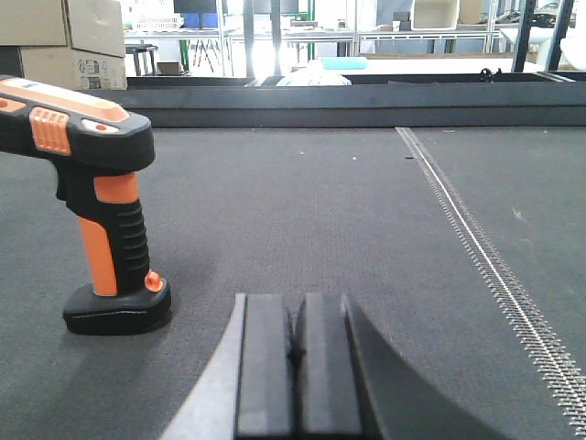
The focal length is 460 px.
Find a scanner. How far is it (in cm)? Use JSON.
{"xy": [92, 202], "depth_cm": 31.2}
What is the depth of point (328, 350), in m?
0.089
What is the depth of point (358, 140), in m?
0.837
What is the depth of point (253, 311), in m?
0.101
